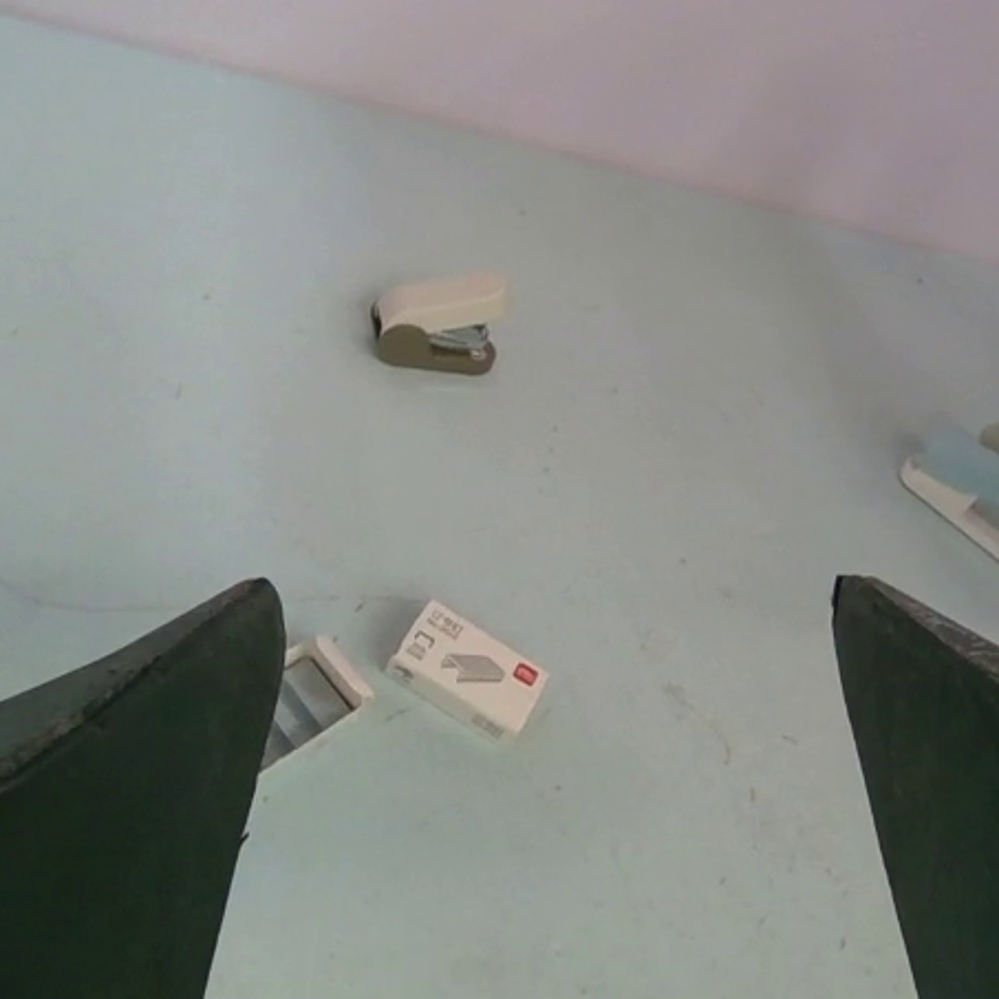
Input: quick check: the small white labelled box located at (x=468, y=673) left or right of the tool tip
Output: Left.
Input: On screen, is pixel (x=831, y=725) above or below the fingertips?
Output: Below.
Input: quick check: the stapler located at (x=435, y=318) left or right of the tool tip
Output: Left.
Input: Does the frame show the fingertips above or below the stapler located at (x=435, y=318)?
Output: Below.
